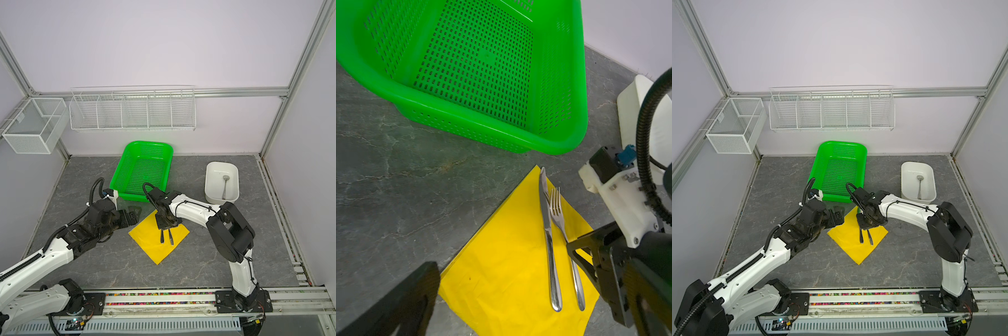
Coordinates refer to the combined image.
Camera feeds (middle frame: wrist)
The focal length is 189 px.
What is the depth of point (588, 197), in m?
0.346
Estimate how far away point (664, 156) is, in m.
0.485
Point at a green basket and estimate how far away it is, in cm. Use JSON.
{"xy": [459, 122], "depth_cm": 17.4}
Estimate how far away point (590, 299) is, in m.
0.280
